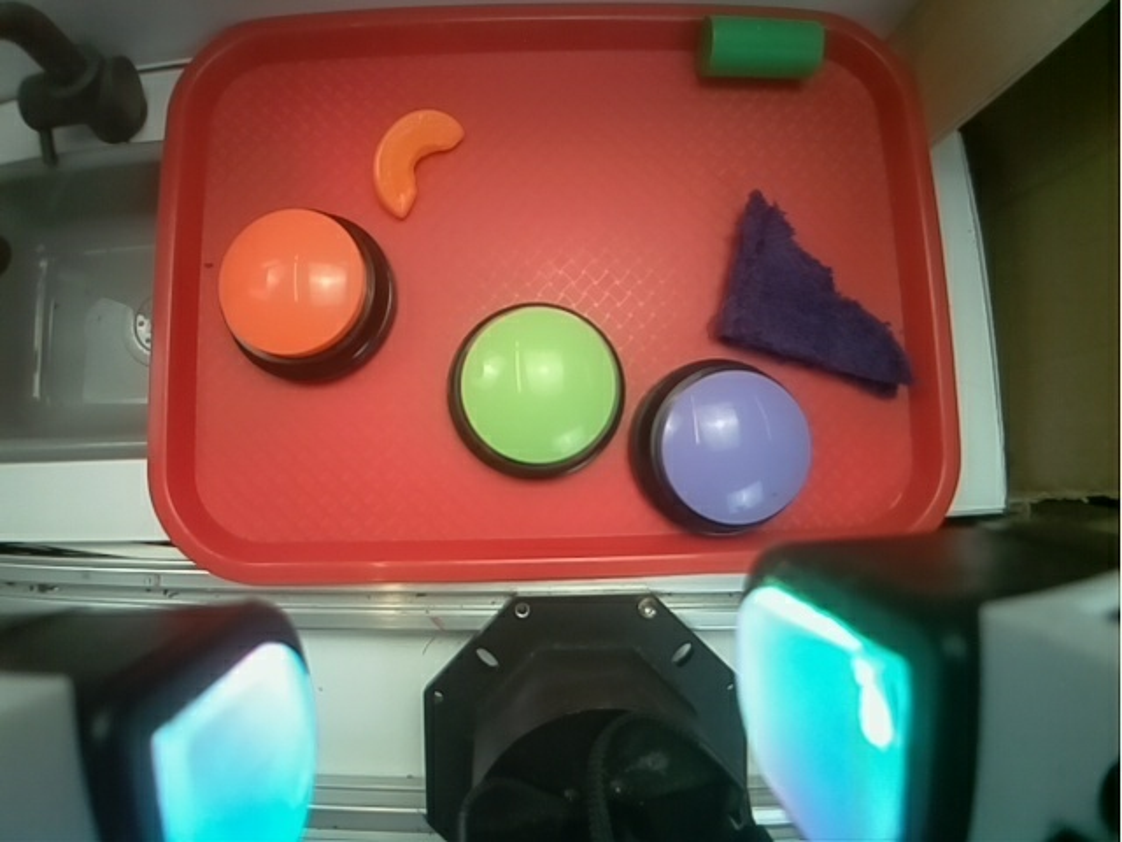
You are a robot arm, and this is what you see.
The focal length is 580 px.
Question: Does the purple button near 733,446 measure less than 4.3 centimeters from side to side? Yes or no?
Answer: No.

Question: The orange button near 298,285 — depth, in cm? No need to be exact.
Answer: Approximately 26 centimeters.

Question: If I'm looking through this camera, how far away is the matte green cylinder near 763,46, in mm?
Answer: Approximately 288 millimeters.

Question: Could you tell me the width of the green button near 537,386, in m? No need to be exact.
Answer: Approximately 0.08 meters.

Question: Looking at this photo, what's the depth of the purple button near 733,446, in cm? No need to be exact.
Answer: Approximately 26 centimeters.

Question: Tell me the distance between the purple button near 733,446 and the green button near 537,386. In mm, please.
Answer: Approximately 93 millimeters.

